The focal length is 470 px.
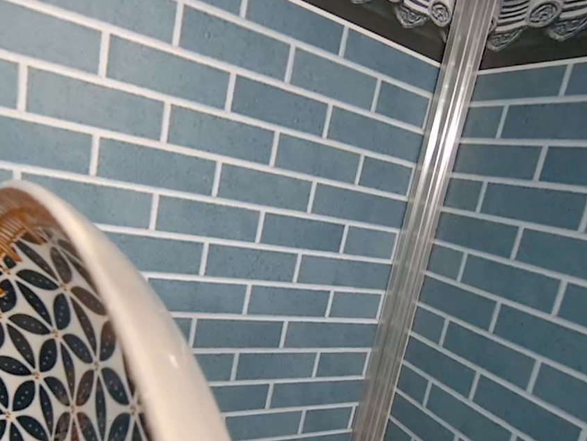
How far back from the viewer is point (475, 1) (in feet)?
2.075

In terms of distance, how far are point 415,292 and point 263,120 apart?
0.314m

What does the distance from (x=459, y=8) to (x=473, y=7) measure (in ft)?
0.055

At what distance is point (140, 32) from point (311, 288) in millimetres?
335

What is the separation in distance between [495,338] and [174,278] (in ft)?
1.243

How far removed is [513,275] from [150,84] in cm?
43.9

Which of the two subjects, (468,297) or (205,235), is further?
(468,297)

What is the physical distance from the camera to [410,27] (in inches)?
24.37

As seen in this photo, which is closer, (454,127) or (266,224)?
(266,224)

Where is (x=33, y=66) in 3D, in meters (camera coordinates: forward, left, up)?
(0.405, 0.225, 0.122)

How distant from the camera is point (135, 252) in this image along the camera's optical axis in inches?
18.78

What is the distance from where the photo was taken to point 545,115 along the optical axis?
1.835 ft

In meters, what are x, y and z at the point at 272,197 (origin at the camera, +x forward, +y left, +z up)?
(0.555, 0.027, 0.021)

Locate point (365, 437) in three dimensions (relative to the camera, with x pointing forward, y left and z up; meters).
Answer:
(0.686, -0.108, -0.309)

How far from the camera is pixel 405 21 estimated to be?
61.2 cm

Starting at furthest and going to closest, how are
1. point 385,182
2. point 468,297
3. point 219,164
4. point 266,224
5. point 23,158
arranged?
point 385,182 → point 468,297 → point 266,224 → point 219,164 → point 23,158

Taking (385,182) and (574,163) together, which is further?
(385,182)

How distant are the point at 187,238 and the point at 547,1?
1.520ft

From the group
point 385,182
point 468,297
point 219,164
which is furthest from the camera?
point 385,182

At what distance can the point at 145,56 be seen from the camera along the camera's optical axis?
45.3 cm

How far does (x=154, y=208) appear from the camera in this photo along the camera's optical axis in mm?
481

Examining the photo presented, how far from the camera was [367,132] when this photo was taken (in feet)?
2.003

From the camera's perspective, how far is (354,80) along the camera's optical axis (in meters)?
0.586
